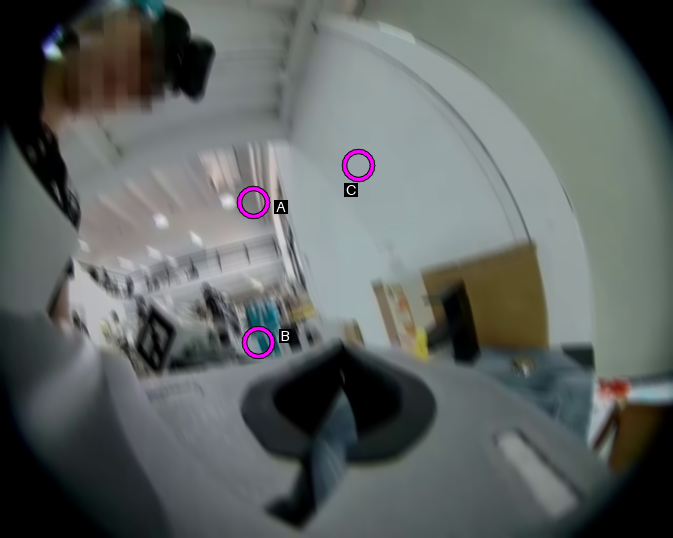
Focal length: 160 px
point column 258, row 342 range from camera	209 centimeters
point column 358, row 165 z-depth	63 centimeters
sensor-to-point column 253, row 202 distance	525 centimeters
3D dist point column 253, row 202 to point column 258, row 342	511 centimeters
